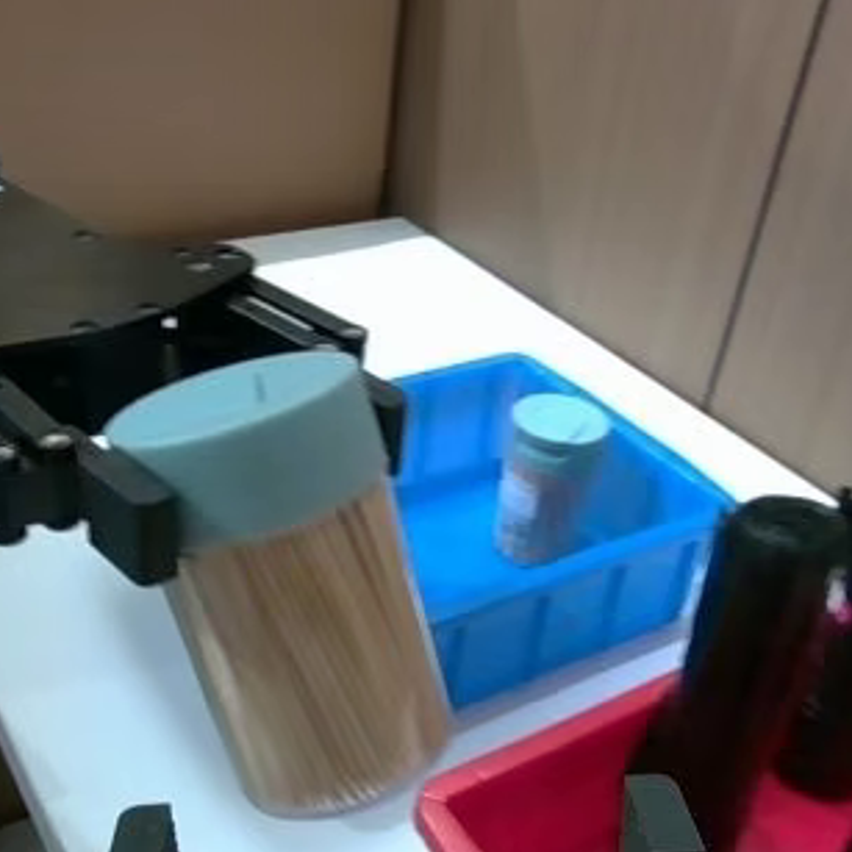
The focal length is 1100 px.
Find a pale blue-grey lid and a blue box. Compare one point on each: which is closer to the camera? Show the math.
Pale blue-grey lid: pixel (265, 445), depth ≈ 18.1 cm
Blue box: pixel (506, 620), depth ≈ 47.2 cm
Compare the depths: 18.1 < 47.2
Answer: pale blue-grey lid
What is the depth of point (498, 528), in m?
0.58
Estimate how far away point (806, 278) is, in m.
0.65
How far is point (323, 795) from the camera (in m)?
0.20
